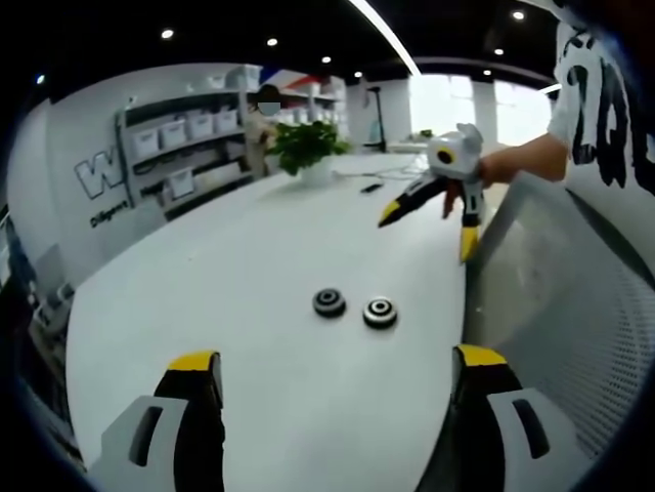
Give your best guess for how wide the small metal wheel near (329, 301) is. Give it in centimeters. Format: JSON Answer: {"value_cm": 4.1}
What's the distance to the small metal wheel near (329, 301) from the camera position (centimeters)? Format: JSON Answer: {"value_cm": 27.9}
